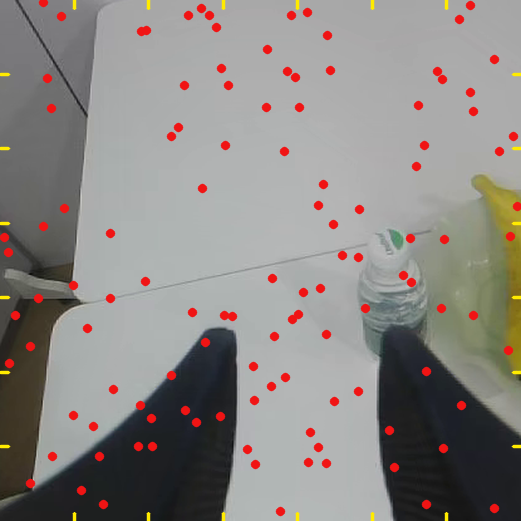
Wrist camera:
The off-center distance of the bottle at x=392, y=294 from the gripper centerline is 7 cm right.
